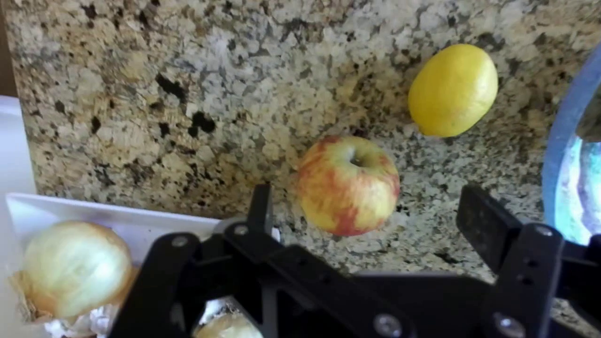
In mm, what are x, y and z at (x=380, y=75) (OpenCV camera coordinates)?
(66, -80, 291)

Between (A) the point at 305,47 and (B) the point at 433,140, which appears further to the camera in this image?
(B) the point at 433,140

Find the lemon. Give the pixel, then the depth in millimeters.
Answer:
(453, 89), 240 millimeters

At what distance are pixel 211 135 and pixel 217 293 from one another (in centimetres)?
23.2

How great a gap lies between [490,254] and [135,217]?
318mm

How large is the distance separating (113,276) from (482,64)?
1.163ft

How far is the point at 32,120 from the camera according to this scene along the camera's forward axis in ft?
1.11

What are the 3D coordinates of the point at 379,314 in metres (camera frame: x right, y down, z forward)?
(0.016, 0.030, 0.072)

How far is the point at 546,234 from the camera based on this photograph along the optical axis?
115 millimetres

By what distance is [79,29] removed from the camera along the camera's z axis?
0.30 m

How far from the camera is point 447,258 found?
1.174 feet

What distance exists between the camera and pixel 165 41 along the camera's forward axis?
0.30 metres

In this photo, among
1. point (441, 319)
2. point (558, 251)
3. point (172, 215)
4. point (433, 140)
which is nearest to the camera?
point (441, 319)

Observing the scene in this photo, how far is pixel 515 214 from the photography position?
331 mm

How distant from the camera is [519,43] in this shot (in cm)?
27.2

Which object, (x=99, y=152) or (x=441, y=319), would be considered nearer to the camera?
(x=441, y=319)

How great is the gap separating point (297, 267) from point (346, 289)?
15 millimetres

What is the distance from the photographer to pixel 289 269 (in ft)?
0.29
